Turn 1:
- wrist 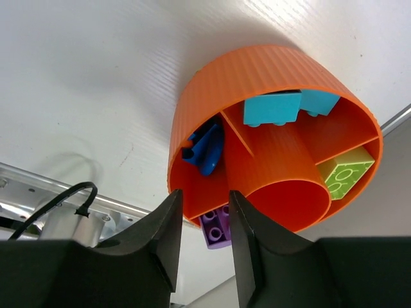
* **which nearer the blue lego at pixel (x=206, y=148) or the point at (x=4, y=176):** the blue lego at pixel (x=206, y=148)
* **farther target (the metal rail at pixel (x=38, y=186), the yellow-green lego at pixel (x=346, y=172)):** the metal rail
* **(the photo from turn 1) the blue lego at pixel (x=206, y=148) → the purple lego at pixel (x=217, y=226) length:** 7 centimetres
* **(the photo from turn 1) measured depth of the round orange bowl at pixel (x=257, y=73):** 15 centimetres
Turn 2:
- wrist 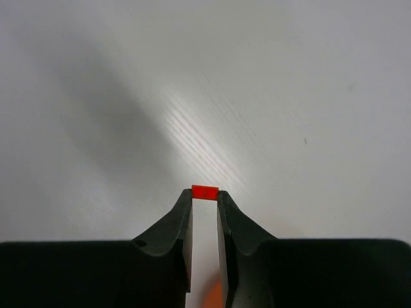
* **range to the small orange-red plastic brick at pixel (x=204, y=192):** 14 centimetres
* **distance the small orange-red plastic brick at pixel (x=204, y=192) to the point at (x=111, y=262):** 11 centimetres
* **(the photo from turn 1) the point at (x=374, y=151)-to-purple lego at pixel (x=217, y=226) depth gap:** 3 centimetres
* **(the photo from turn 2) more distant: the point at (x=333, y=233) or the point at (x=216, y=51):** the point at (x=333, y=233)
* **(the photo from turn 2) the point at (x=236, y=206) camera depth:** 11 centimetres
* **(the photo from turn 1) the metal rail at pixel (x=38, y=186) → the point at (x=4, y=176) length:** 3 centimetres
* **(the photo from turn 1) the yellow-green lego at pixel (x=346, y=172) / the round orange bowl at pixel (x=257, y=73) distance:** 10 centimetres
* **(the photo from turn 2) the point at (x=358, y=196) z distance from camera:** 35 centimetres
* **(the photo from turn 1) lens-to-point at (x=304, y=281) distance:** 4 centimetres
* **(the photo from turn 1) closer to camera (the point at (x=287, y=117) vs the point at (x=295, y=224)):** the point at (x=287, y=117)
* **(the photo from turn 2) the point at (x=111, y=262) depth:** 3 centimetres
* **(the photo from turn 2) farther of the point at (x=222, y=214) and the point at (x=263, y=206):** the point at (x=263, y=206)
